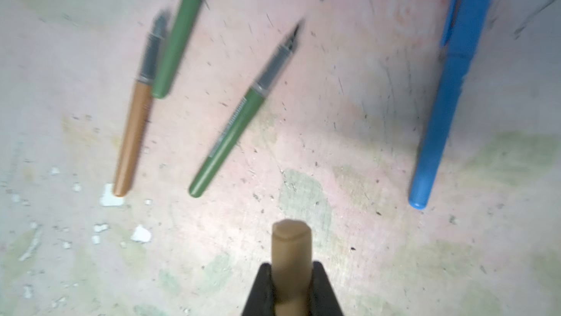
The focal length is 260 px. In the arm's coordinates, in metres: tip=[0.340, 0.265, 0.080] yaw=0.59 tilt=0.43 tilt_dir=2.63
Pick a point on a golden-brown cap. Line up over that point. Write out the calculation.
Golden-brown cap: at (291, 245)
Where the gripper would land: (286, 273)
Offset right in the picture ≈ 0.003 m
Offset up in the picture ≈ 0.016 m
Picture right, in the arm's axes = (cos(yaw), sin(yaw)) = (cos(0.59), sin(0.59)) = (0.831, 0.556)
Picture up, in the arm's axes = (-sin(yaw), cos(yaw)) = (-0.556, 0.831)
Move = offset right · picture right + offset up · picture up = 0.003 · (0.831, 0.556) + 0.016 · (-0.556, 0.831) = (-0.006, 0.015) m
Target = tip + move = (0.340, 0.265) + (-0.006, 0.015) = (0.334, 0.280) m
Length of the move = √((-0.006)² + 0.015²) = 0.016 m
Lined up already (within 0.02 m)? 0.016 < 0.02, so yes
